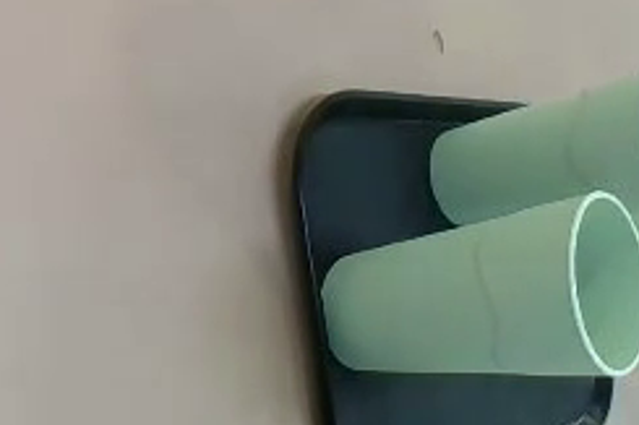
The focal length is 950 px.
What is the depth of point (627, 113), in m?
0.498
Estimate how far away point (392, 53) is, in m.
0.591
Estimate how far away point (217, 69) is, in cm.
47.3
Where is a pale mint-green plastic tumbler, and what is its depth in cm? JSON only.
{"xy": [535, 290], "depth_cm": 40.9}
